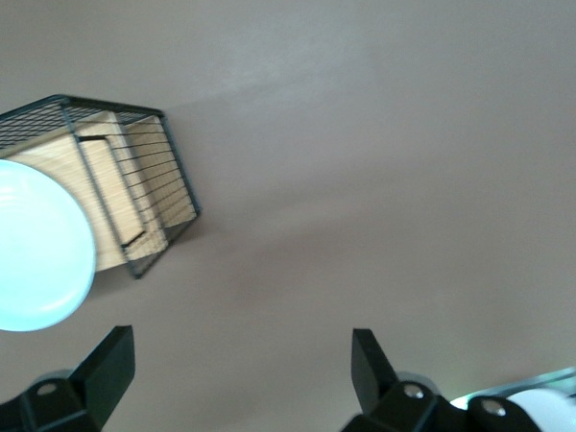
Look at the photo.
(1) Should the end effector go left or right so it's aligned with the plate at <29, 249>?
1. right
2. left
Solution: 2.
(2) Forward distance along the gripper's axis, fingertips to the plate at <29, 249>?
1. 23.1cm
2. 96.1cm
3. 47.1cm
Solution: 1.
